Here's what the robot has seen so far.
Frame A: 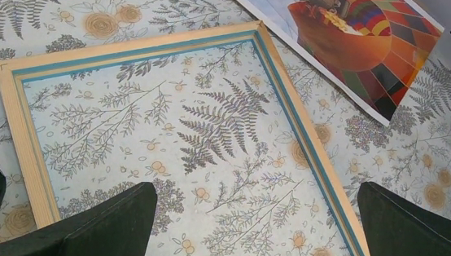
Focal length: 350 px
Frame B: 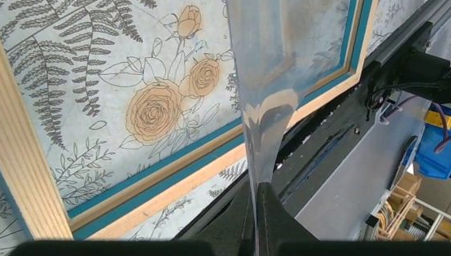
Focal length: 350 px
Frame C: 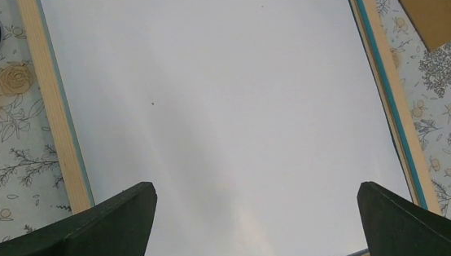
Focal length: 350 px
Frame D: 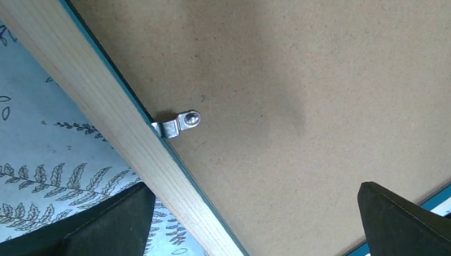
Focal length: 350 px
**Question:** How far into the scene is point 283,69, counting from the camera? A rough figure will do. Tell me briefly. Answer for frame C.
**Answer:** Point 283,69 sits 360 mm from the camera.

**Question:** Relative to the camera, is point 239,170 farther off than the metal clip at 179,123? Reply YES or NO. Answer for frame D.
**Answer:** YES

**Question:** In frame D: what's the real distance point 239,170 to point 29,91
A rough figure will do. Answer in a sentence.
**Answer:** A string stretched from point 239,170 to point 29,91 would measure 93 mm.

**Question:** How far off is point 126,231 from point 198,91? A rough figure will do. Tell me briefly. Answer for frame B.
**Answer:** Going straight from point 198,91 to point 126,231 covers 98 mm.

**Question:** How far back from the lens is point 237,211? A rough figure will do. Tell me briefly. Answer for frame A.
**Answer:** The camera sees point 237,211 at a depth of 417 mm.

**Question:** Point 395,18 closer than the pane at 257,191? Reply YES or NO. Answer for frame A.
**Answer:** NO

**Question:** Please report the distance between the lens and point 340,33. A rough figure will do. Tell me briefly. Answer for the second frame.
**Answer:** Looking through the camera, point 340,33 is about 347 mm away.

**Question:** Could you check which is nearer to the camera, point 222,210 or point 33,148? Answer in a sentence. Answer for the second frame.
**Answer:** Of the two, point 222,210 and point 33,148, the one nearest the camera is point 33,148.

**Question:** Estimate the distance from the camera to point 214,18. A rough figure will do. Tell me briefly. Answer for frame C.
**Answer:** Judging by eye, point 214,18 is 359 mm from the camera.

